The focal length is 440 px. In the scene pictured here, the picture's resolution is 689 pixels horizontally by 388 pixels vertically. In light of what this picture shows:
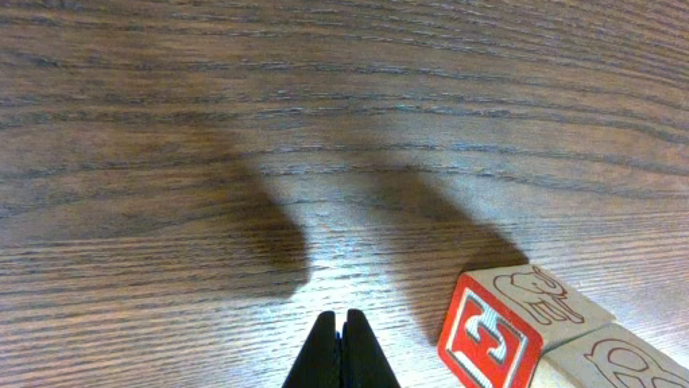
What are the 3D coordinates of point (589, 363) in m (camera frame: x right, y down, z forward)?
(0.055, 0.038, 0.099)

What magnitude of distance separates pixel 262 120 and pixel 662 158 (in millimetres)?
142

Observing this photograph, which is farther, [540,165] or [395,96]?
[540,165]

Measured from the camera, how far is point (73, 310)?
0.08m

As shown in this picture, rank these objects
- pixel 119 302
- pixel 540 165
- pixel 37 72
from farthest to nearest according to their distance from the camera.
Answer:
pixel 540 165 > pixel 119 302 > pixel 37 72

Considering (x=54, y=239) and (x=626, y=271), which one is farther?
(x=626, y=271)

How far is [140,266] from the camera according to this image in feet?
0.28

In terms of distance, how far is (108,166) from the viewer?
7.7 cm

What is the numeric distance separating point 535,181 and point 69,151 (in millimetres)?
115

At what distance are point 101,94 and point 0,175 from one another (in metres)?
0.02

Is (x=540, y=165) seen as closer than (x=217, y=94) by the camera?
No

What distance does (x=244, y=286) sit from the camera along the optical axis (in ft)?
0.32

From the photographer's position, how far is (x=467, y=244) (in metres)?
0.12

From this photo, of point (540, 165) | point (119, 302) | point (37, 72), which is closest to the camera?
point (37, 72)

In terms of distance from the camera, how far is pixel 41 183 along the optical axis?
0.07m

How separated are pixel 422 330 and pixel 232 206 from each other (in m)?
0.07

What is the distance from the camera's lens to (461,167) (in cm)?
11.2

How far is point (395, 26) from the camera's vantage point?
0.09 metres

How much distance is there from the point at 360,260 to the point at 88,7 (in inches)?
3.01

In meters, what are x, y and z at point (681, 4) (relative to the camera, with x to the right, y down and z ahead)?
(0.098, -0.055, 0.124)

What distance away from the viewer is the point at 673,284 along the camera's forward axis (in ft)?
0.63

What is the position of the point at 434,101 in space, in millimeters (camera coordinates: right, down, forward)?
(21, -21, 101)

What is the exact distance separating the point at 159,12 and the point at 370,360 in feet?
0.22
